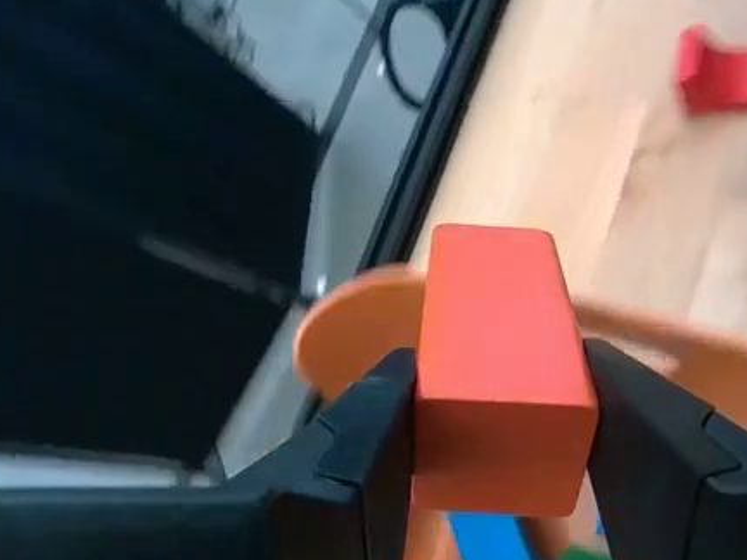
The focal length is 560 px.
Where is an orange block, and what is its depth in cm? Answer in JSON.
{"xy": [505, 396], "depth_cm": 8.9}
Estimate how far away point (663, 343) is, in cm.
14.5
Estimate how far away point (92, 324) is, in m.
1.156
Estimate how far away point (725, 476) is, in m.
0.059
